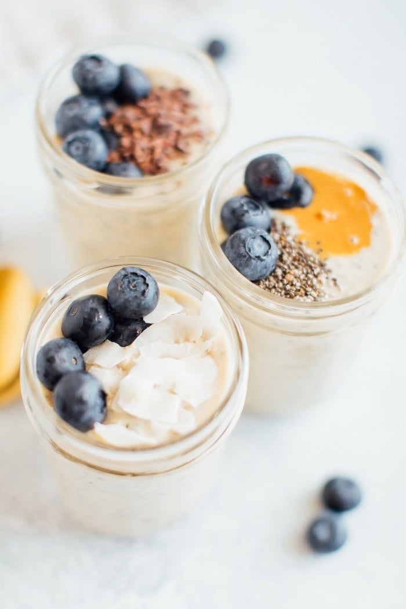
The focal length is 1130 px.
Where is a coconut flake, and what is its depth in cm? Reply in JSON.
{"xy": [122, 436], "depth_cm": 35.6}
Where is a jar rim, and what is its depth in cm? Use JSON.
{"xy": [117, 453], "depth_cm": 35.5}
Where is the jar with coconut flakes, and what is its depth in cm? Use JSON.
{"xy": [137, 399], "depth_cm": 35.9}
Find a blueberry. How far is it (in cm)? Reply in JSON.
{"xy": [80, 400], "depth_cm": 35.2}
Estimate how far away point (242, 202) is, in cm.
41.1
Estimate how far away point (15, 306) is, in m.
0.464
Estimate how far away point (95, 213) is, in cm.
45.0
